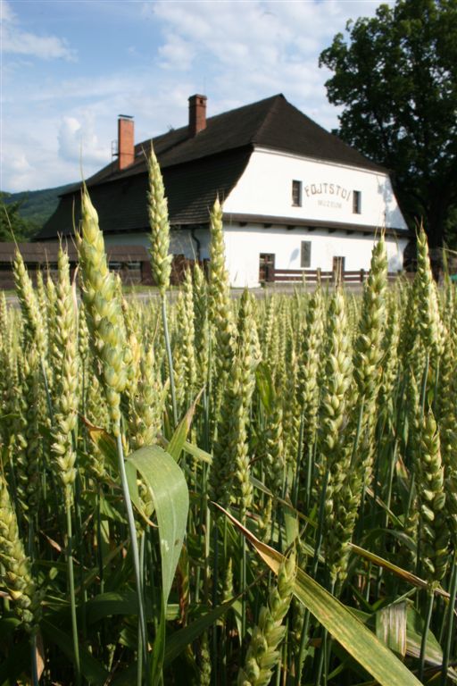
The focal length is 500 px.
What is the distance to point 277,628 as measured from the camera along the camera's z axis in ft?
2.51

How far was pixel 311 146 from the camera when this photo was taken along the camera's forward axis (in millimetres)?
27047

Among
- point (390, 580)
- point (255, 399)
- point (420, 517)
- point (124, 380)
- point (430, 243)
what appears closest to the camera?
point (124, 380)

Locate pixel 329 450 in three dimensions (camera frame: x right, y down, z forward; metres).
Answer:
(0.25, 0.26, 1.22)

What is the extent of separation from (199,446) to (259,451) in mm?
280

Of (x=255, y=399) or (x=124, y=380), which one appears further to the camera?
(x=255, y=399)

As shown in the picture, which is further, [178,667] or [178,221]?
[178,221]

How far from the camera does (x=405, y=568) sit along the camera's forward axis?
1854 millimetres

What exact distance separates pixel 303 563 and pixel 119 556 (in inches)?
31.0

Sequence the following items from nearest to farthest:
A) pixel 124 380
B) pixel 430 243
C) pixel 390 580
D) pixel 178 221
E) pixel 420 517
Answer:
pixel 124 380 < pixel 420 517 < pixel 390 580 < pixel 178 221 < pixel 430 243

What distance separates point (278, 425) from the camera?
1442 mm

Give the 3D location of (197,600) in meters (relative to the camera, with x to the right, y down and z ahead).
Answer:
(-0.10, 0.81, 1.57)

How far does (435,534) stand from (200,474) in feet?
4.66

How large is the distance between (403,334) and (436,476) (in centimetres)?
133

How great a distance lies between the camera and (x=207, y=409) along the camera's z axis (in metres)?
1.88

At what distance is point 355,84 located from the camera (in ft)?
107

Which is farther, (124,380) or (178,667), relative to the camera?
(178,667)

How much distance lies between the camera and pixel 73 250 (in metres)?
17.1

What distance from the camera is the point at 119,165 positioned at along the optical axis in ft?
112

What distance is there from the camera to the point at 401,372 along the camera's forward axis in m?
2.76

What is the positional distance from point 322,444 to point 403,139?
36.7 meters

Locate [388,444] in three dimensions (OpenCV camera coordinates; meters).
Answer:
(0.78, 0.49, 2.43)

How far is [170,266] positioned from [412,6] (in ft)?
119
